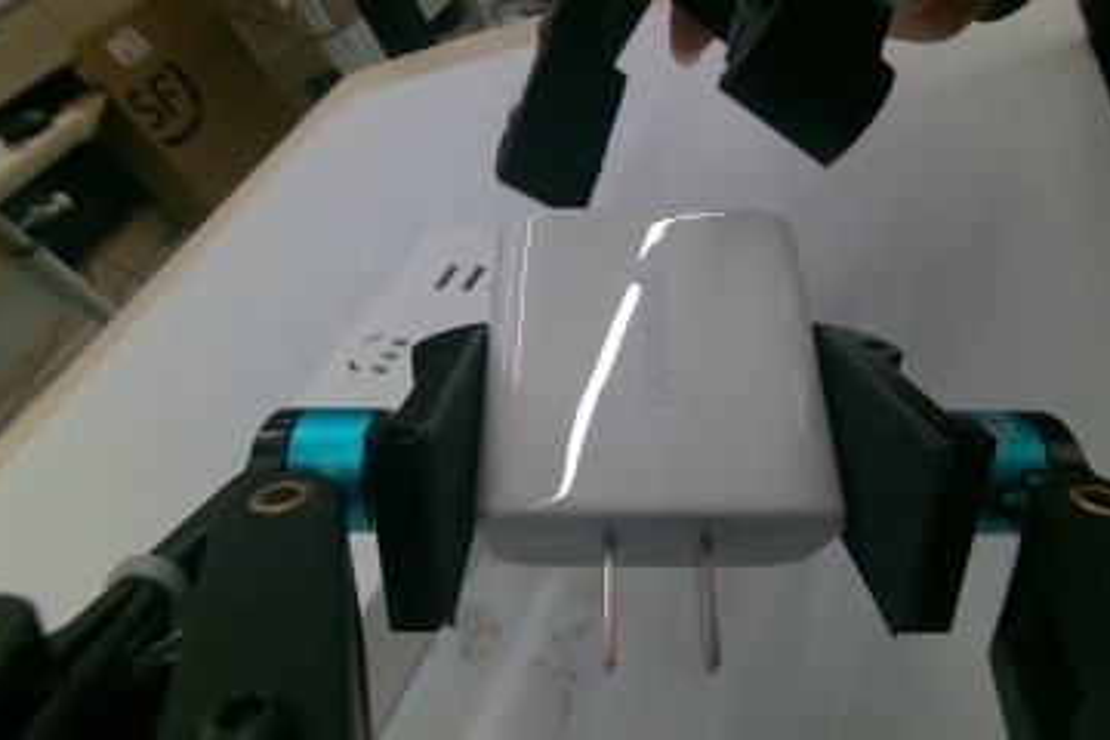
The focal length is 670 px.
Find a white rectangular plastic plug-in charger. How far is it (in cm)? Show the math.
Pixel: (658, 448)
Edges: (488, 388), (821, 388)
Apparent size = 821 − 488 = 333 px
Actual size ≈ 4.3 cm
Distance from the camera = focal length × actual size / apparent size = 670 × 4.3 / 333 = 8.7 cm
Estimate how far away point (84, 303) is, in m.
1.70
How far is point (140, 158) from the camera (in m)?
2.35
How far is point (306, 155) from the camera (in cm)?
51.4
